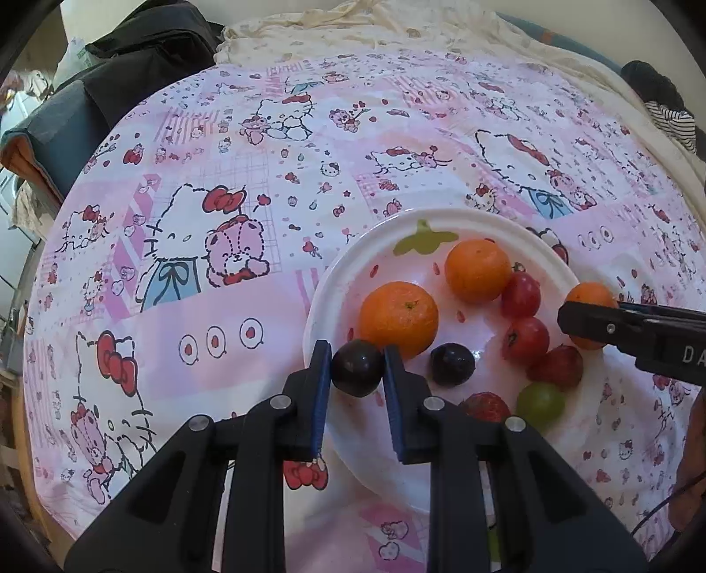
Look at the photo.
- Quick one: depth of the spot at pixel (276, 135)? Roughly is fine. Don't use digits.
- Twenty-six centimetres
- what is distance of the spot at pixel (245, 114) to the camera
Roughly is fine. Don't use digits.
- Twenty-nine centimetres
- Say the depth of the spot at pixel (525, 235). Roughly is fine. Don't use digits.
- Eighteen centimetres
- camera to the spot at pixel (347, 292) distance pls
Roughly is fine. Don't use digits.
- Sixteen centimetres
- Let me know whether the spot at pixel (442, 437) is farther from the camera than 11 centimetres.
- Nope
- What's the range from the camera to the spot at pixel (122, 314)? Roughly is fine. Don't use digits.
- Fourteen centimetres
